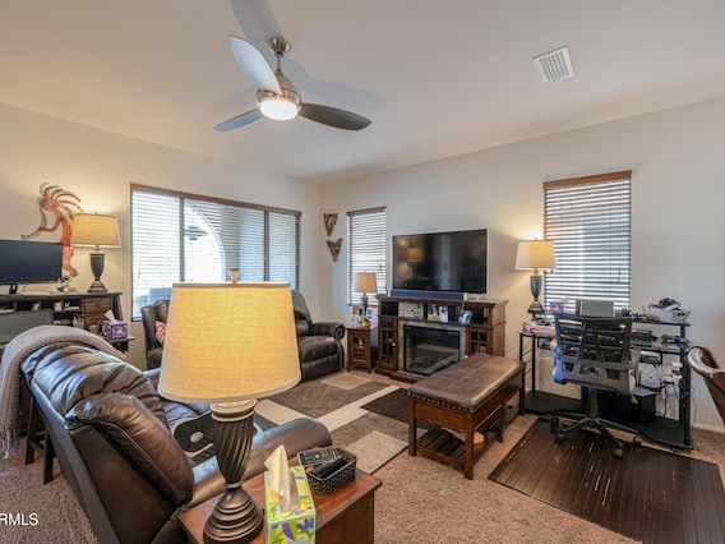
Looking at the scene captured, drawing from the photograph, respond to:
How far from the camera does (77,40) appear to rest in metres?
2.12

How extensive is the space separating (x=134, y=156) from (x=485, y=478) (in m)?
4.54

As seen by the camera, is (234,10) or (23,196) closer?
(234,10)

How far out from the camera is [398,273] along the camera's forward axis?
476 cm

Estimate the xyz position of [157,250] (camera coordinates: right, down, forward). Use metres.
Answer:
(-2.47, -0.25, 4.07)

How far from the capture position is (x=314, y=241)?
5.92 meters

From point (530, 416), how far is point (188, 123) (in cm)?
435

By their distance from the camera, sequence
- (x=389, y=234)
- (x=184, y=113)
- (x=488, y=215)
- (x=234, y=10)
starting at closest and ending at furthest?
(x=234, y=10)
(x=184, y=113)
(x=488, y=215)
(x=389, y=234)

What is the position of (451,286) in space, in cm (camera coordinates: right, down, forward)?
(110, 18, 428)

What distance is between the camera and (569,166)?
3615mm

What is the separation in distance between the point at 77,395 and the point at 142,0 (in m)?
2.00

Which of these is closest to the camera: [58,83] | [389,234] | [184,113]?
[58,83]

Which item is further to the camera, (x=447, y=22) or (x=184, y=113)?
(x=184, y=113)

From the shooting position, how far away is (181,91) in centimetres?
275

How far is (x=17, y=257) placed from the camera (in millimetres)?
2852

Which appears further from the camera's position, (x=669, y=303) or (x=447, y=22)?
(x=669, y=303)

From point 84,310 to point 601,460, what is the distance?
448 centimetres

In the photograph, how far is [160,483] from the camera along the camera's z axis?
1.12 metres

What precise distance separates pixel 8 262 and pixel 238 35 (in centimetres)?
269

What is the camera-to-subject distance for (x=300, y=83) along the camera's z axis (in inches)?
105

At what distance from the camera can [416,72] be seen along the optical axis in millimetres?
2528

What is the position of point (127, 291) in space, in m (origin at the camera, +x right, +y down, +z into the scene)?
(-2.63, 0.22, 3.77)

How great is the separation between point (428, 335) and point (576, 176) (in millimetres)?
2354
